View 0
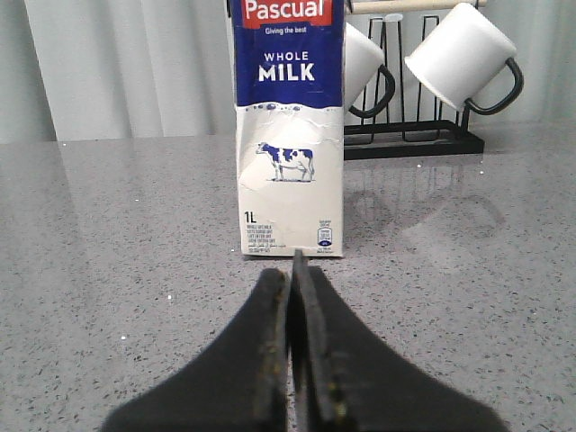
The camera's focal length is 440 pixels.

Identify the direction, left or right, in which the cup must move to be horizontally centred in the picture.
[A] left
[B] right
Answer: A
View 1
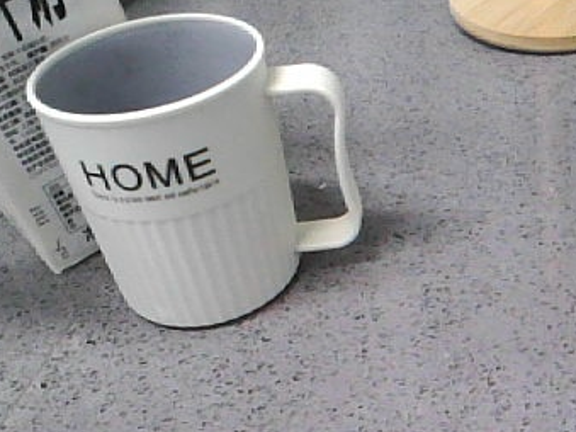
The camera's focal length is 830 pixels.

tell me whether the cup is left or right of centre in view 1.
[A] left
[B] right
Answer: A
